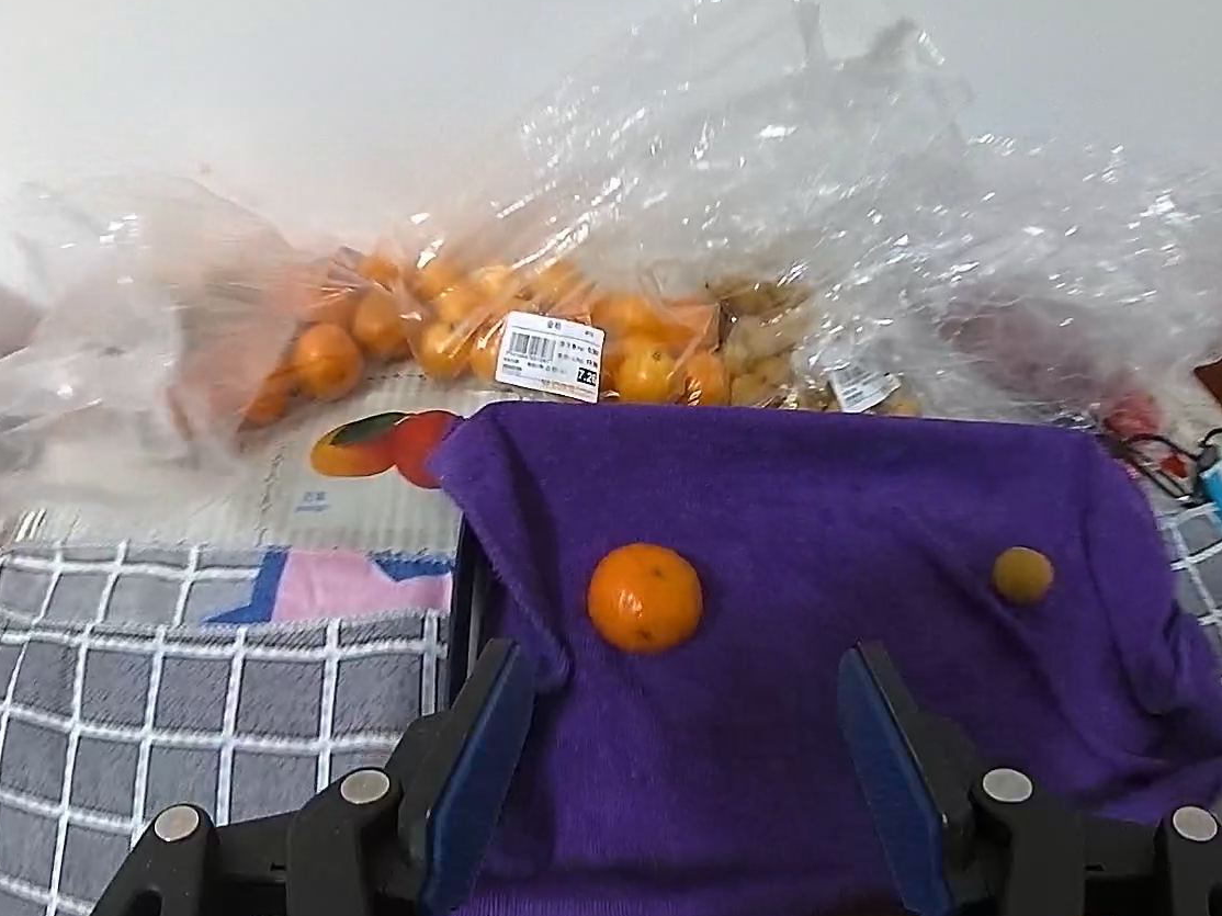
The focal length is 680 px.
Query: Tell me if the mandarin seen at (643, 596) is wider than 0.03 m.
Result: Yes
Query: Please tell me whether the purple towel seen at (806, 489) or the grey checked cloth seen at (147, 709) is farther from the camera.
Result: purple towel
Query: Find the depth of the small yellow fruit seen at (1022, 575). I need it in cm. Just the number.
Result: 28.1
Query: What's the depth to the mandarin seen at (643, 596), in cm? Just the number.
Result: 23.5
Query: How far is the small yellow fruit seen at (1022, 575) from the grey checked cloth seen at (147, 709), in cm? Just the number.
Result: 38.2
